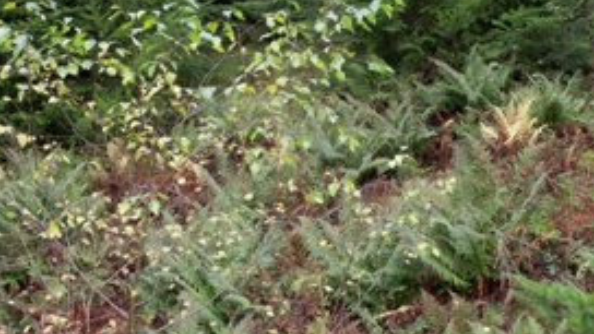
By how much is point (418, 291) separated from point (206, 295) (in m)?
1.40

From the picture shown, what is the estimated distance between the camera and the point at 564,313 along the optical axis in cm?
672

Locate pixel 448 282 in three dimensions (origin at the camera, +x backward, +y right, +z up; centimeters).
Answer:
(-773, 99, -76)

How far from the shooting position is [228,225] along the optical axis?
7.84 m

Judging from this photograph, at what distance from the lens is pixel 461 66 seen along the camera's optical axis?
10.4m

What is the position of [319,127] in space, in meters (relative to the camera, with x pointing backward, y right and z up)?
(-9.08, 0.17, 0.30)

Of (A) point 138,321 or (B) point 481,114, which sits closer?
(A) point 138,321

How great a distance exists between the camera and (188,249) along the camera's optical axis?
7.63 meters

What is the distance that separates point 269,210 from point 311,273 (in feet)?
3.05

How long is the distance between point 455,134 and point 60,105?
330 cm

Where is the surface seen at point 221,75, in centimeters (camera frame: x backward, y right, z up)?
(-1058, -68, 83)

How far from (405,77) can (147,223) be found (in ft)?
10.6

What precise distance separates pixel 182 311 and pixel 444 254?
1.76 meters

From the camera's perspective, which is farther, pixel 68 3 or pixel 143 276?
pixel 68 3

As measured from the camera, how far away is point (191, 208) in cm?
895

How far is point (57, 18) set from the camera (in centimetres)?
1013

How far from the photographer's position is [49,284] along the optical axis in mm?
7521

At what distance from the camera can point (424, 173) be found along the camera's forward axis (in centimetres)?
947

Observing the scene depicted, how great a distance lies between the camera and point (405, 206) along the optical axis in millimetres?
7991

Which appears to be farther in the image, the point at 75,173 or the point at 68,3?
the point at 68,3

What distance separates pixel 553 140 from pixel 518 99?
57cm
